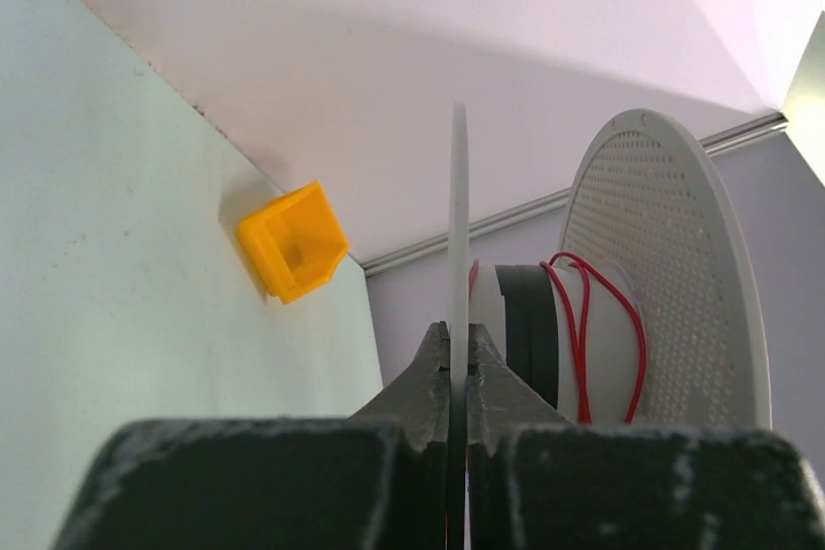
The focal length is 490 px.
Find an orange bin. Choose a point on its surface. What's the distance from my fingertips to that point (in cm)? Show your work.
Where the fingertips would meet: at (461, 338), depth: about 14.9 cm
Orange bin: at (292, 235), depth: about 76.4 cm
Ahead = object depth - fingertip depth = 76.4 - 14.9 = 61.5 cm
Right of the fingertips: about -26.8 cm
Down from the fingertips: about -8.1 cm
Straight-line distance = sqrt(ahead^2 + right^2 + down^2) = sqrt(61.5^2 + (-26.8)^2 + (-8.1)^2) = 67.6 cm
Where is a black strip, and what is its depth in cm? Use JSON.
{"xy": [539, 297], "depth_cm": 18.1}
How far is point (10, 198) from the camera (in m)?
0.359
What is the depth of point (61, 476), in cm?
32.8
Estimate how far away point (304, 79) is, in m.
0.668
